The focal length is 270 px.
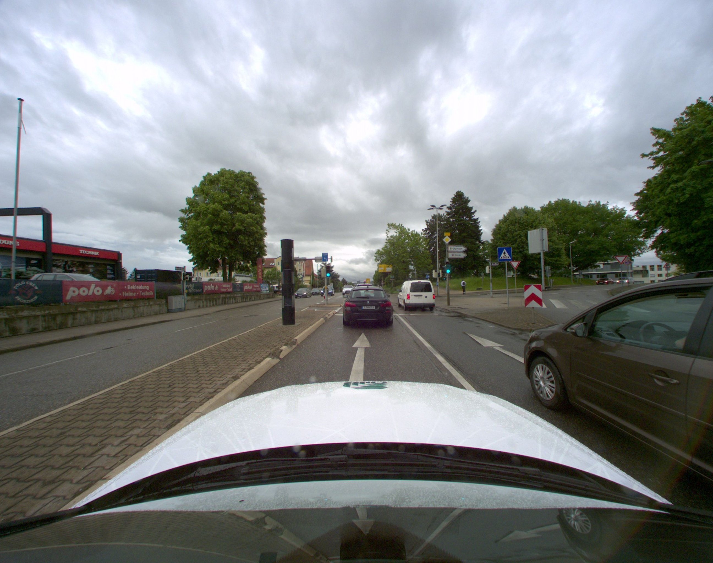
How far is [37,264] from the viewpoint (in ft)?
79.6

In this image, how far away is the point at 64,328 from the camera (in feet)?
36.5

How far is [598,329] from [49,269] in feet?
125

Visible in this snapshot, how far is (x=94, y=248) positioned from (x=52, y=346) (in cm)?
2919

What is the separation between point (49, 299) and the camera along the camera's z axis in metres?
10.8

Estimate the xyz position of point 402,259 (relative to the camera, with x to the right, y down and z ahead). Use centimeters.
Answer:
(794, -394, 5139)

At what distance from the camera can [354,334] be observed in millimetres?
8109

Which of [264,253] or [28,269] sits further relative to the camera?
[264,253]

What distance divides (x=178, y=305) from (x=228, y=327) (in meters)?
10.2

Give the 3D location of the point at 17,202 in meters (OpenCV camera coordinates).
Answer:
(-13.52, -3.02, 10.49)

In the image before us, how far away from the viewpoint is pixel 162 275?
30.7 meters

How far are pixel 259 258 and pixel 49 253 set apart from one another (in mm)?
19278

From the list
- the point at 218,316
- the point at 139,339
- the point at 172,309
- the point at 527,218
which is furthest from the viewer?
the point at 527,218

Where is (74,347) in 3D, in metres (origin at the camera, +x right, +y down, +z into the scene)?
(-8.49, 1.98, 7.88)

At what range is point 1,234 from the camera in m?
21.6

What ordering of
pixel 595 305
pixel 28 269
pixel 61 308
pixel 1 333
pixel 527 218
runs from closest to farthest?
pixel 595 305, pixel 1 333, pixel 61 308, pixel 28 269, pixel 527 218

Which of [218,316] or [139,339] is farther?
[218,316]

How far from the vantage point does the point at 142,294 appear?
15441 millimetres

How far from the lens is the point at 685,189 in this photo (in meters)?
17.3

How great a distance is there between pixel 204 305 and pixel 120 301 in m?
7.27

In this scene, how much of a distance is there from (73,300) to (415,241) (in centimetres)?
4537

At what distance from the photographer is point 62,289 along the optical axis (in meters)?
11.3

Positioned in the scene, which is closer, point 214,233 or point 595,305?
point 595,305
